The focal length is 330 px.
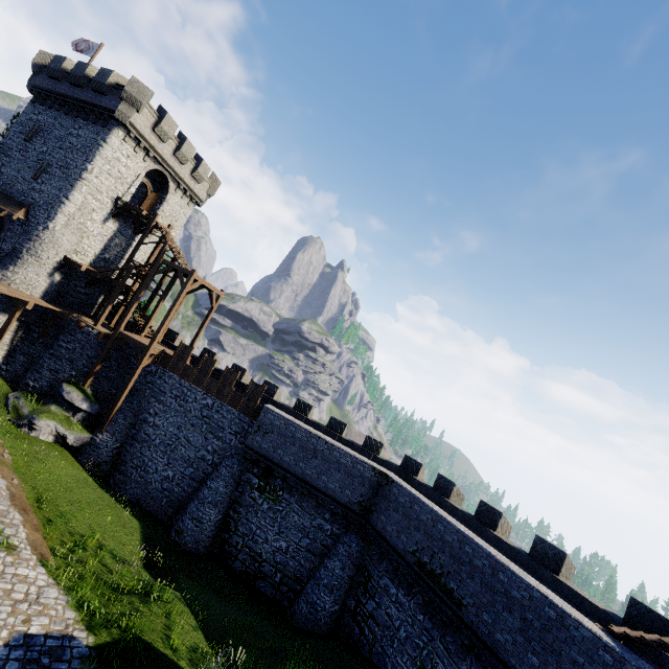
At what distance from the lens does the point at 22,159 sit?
997 inches

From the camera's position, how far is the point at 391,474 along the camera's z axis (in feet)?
61.5

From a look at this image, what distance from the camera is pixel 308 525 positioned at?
62.5 feet

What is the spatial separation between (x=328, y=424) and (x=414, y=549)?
10.2m

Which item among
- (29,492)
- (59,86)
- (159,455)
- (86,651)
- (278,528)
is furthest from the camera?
(59,86)

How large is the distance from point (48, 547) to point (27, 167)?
26.8 meters

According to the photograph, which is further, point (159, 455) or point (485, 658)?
point (159, 455)

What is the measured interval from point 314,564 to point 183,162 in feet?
106

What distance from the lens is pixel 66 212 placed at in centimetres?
2369

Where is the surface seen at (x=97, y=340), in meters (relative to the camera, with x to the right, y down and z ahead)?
(-16.68, 0.40, 23.56)

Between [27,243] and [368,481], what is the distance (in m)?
27.5

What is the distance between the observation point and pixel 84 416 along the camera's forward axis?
21703mm

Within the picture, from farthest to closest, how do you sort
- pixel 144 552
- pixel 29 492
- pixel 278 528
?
pixel 278 528
pixel 144 552
pixel 29 492

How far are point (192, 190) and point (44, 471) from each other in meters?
25.6

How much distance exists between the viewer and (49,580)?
428 inches

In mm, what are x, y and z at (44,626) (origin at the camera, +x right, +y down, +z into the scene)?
(-8123, 8182, 9367)

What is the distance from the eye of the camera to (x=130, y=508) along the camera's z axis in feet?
62.7

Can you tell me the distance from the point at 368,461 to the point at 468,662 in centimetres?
881

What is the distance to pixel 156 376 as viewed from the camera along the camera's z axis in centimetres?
2302

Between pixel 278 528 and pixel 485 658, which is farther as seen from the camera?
pixel 278 528

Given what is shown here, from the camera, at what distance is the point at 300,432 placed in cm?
1988

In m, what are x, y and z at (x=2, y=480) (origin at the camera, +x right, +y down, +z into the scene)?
(-13.74, 6.04, 13.84)

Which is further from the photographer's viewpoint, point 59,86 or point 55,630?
point 59,86
